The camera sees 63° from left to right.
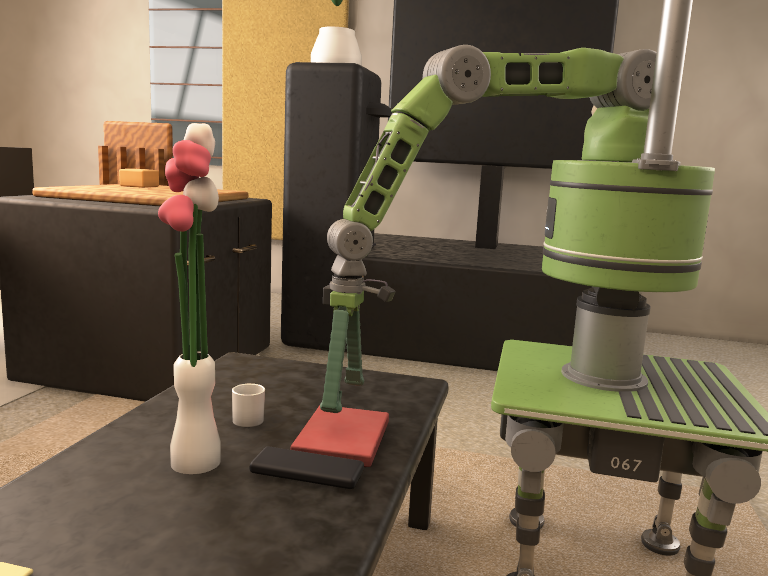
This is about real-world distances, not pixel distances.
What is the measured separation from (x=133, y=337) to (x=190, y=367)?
1.50 m

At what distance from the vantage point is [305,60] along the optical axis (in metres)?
4.21

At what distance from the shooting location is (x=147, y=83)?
15.039 feet

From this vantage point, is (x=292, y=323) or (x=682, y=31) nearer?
(x=682, y=31)

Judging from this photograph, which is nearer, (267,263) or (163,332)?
(163,332)

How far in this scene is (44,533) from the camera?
3.097ft

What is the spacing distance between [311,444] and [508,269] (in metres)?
1.99

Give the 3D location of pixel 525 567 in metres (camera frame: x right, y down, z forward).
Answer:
(0.330, 0.652, 1.469)

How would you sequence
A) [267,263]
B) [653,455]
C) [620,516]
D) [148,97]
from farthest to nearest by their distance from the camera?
[148,97]
[267,263]
[620,516]
[653,455]

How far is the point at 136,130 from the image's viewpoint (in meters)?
3.27

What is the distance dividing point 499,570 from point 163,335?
1.52 m

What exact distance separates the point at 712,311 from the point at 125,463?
148.61 inches

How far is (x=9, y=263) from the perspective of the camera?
2.54 m

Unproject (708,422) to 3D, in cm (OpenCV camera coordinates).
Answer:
(65.8, 27.3, 127.7)

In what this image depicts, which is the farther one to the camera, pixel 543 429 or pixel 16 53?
pixel 16 53

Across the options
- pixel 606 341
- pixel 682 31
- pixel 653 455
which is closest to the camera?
pixel 682 31

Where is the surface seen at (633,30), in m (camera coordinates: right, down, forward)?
(1.494, -1.542, 3.770)

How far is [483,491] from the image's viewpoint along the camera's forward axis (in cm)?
195.2

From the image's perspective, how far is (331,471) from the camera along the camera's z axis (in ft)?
3.71

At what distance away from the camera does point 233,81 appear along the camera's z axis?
4.35m

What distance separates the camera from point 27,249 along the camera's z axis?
2.51m

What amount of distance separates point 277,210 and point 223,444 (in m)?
3.33

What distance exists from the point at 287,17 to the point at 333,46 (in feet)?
4.33
